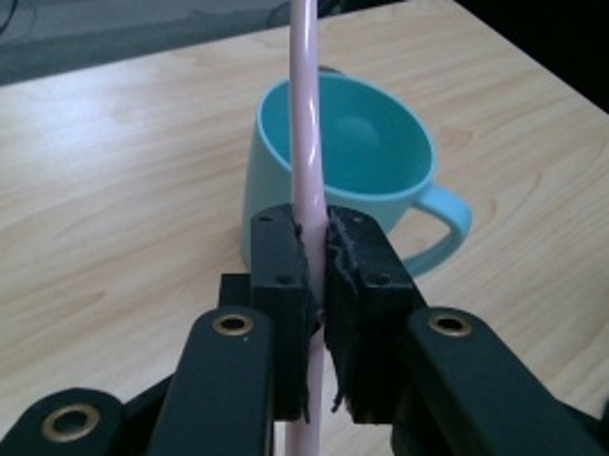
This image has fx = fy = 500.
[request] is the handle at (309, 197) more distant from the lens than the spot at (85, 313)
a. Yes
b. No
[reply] b
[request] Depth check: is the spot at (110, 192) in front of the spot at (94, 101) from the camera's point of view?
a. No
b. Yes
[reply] b
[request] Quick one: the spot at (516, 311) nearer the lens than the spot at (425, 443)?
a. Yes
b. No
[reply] b
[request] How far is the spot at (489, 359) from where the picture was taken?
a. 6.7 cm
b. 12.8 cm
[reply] a
